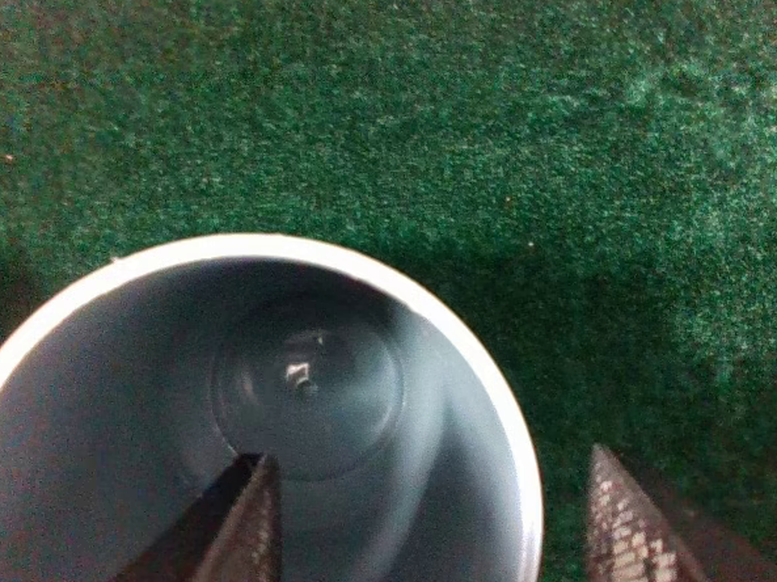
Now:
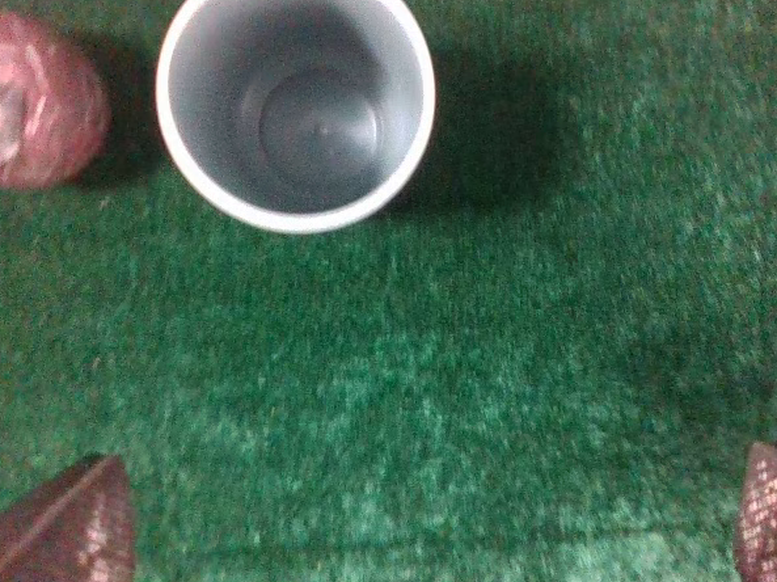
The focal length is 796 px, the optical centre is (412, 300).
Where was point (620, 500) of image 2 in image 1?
out of view
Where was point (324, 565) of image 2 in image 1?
out of view
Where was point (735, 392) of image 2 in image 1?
out of view
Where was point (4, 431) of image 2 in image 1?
out of view
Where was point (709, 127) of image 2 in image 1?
out of view
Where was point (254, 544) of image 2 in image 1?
out of view
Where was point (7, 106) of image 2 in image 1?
out of view
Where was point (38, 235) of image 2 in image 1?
out of view
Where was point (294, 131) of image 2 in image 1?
[272, 386]
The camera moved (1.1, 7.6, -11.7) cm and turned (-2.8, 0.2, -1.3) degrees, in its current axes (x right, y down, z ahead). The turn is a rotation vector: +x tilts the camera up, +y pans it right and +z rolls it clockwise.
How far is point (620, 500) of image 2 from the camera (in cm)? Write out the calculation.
Match in image 1: out of view, so can't triangulate
Estimated depth ~ 34.6 cm
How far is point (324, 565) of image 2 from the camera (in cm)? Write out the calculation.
Match in image 1: out of view, so can't triangulate
Estimated depth ~ 34.1 cm
